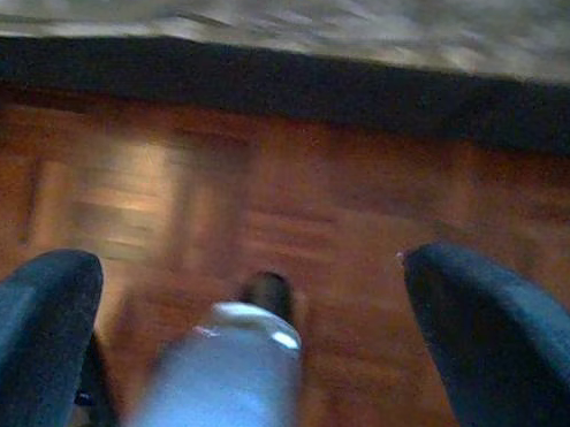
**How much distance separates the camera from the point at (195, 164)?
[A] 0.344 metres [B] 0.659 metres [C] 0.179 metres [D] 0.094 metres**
B

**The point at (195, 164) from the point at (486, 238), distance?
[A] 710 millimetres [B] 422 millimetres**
B

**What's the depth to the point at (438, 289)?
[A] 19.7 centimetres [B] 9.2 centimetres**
B

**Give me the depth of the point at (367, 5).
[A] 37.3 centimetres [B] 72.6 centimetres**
A

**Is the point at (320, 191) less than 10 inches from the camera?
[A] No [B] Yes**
A

